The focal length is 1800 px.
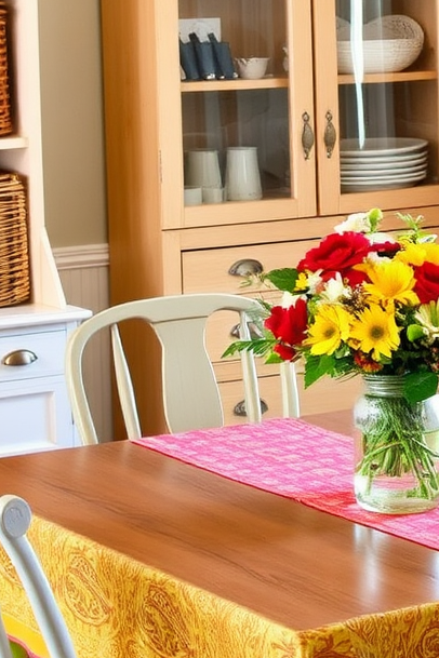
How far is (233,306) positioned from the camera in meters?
3.38

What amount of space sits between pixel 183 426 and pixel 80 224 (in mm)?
1568

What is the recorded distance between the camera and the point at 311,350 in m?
2.42

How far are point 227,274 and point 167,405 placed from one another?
129cm

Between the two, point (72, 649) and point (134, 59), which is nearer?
point (72, 649)

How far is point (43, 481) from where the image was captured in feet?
9.22

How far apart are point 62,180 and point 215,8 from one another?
63 centimetres

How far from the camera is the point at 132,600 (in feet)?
7.71

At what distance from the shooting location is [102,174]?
16.0 ft

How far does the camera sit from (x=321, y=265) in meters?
2.44

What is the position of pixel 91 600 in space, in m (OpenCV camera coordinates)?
(-0.17, 0.37, 2.44)

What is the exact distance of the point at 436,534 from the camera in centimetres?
242

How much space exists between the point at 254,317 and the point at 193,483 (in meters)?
0.68

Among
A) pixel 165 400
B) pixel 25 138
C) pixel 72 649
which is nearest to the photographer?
pixel 72 649

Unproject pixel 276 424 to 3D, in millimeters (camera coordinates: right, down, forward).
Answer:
(100, 167, 3163)

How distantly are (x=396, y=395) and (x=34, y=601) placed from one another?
2.05 feet

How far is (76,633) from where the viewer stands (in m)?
2.49

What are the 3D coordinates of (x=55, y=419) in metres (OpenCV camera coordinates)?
(-0.39, 0.22, 4.30)

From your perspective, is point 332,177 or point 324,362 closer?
point 324,362

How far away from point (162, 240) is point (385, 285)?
2.26m

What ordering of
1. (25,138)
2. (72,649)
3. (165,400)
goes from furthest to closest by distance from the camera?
1. (25,138)
2. (165,400)
3. (72,649)

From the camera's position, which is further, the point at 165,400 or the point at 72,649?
the point at 165,400

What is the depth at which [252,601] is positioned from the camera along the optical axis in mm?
2167
